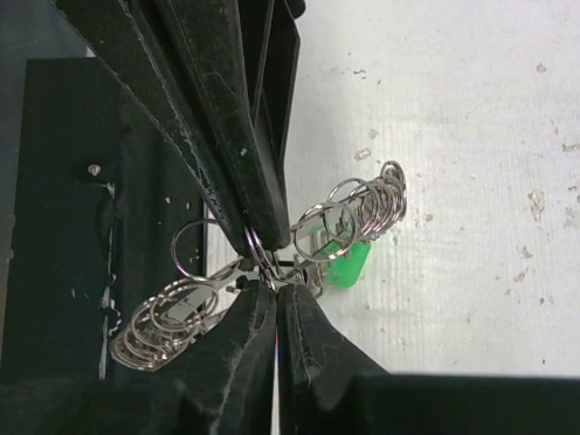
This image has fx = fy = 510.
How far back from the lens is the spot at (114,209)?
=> 0.353 m.
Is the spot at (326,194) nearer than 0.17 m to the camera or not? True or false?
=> False.
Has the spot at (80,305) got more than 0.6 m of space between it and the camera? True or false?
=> False.
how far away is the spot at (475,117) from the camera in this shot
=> 0.361 m.
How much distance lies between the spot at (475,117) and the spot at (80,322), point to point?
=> 0.307 m.
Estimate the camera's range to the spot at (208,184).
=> 0.140 m.
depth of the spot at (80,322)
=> 0.337 m.
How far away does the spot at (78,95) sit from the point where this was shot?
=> 0.370 m.
